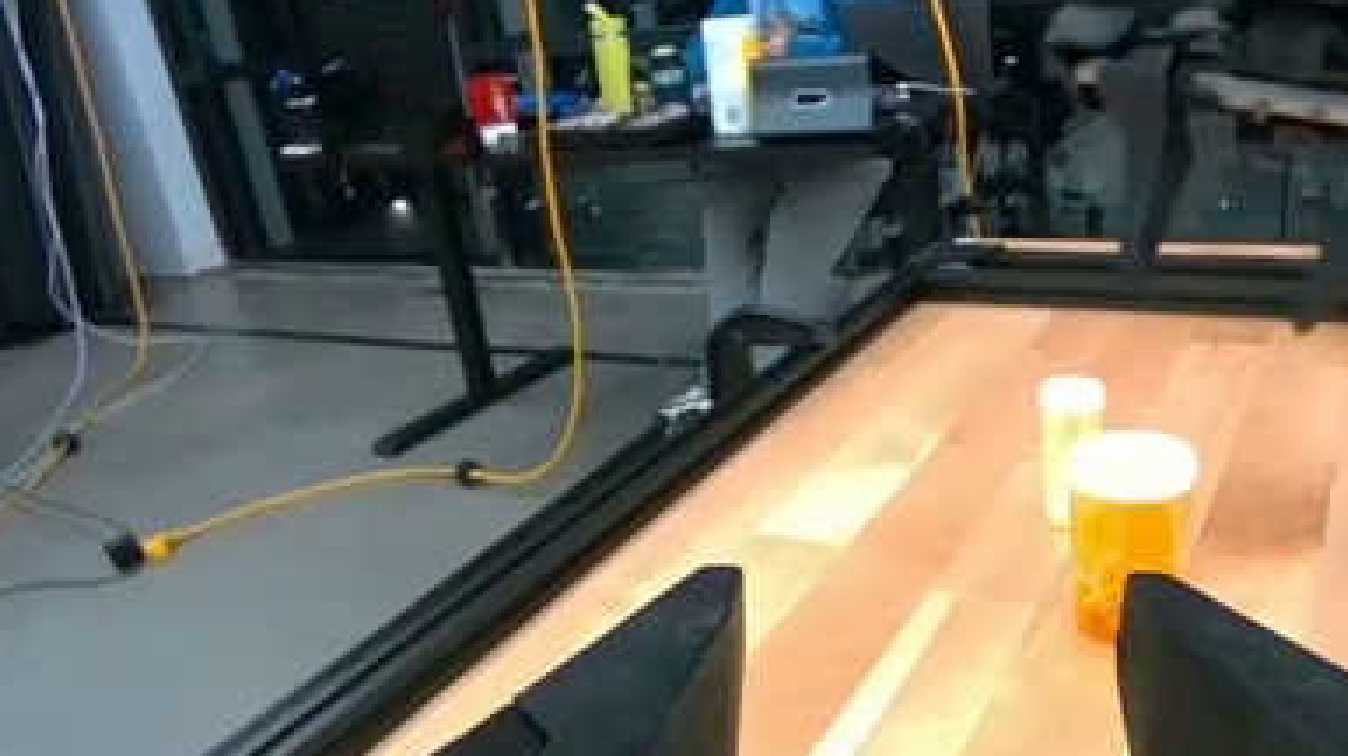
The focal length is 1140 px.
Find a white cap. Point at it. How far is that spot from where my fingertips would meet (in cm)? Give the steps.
Where the fingertips would meet: at (942, 629), depth ≈ 11.0 cm
White cap: at (1132, 467), depth ≈ 39.0 cm
Ahead = object depth - fingertip depth = 39.0 - 11.0 = 28.0 cm
Right of the fingertips ≈ 9.2 cm
Down from the fingertips ≈ -0.7 cm
Distance = √(ahead² + right² + down²) = √(28.0² + 9.2² + (-0.7)²) = 29.5 cm
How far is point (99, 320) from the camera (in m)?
4.230
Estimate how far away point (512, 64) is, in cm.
260.1
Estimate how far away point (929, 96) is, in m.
2.354
